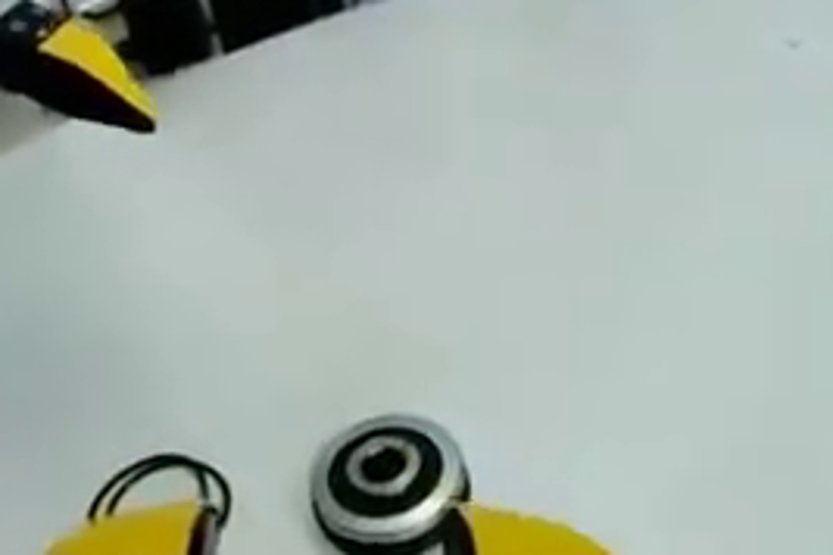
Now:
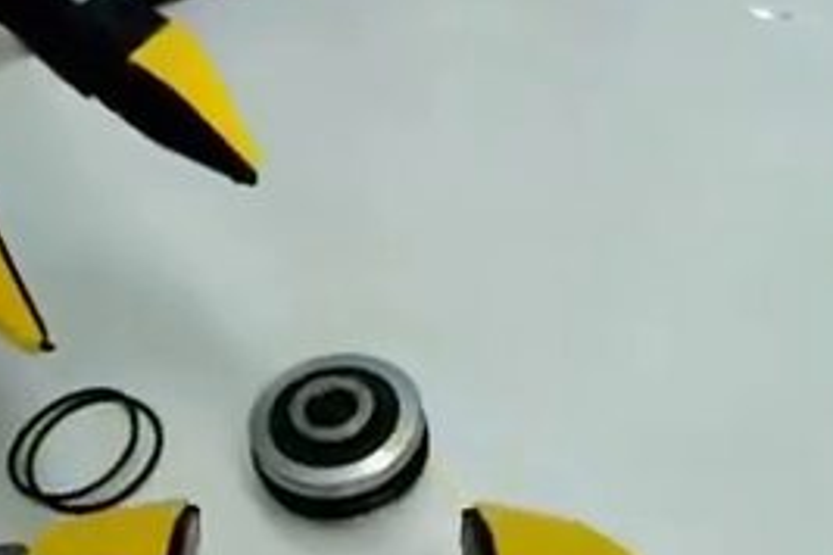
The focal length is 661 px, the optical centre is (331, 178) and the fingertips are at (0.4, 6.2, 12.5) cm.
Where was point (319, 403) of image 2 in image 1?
[373, 462]
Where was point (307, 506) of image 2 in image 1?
[360, 550]
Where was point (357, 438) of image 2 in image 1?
[406, 491]
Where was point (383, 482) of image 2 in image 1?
[429, 528]
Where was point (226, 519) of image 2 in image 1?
out of view
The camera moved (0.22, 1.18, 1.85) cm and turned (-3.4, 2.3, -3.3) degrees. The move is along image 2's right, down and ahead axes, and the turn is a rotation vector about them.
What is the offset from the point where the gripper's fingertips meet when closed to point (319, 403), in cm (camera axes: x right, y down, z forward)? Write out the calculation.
Same point in image 1: (373, 462)
Lens distortion: too large to triangulate
Depth: about 15.0 cm
Right of the camera: about -0.3 cm
Down from the camera: about 5.3 cm
Offset = (right, down, depth) - fingertips = (-0.3, 5.3, 15.0) - (0.4, 6.2, 12.5) = (-0.7, -0.9, 2.5) cm
If I closed now, would that point be between the fingertips? no
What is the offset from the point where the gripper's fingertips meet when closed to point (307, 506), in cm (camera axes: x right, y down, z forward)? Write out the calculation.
Same point in image 1: (360, 550)
Lens distortion: too large to triangulate
Depth: about 13.7 cm
Right of the camera: about -0.6 cm
Down from the camera: about 7.5 cm
Offset = (right, down, depth) - fingertips = (-0.6, 7.5, 13.7) - (0.4, 6.2, 12.5) = (-1.0, 1.3, 1.2) cm
If I closed now, would that point be between the fingertips? maybe
